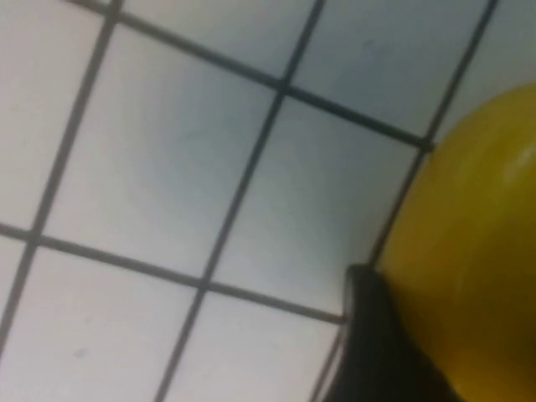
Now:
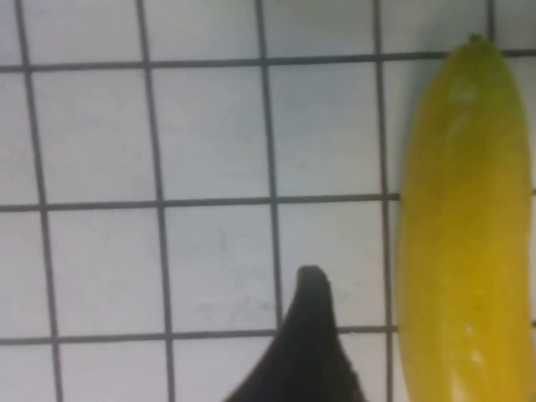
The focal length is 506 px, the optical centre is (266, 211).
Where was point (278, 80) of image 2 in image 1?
out of view
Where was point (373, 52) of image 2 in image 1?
out of view
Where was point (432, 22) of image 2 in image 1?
out of view
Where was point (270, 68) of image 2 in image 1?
out of view
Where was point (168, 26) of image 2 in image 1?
out of view
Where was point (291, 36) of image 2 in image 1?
out of view
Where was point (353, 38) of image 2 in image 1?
out of view
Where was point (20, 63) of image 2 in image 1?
out of view
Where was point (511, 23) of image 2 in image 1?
out of view
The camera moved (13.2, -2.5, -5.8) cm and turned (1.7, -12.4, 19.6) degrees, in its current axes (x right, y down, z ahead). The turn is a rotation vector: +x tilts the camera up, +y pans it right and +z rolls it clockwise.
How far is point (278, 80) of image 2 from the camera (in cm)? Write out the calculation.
Same point in image 1: out of view, so can't triangulate
Depth: about 19.3 cm
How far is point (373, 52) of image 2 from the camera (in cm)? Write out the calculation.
Same point in image 1: out of view, so can't triangulate
Depth: about 19.5 cm
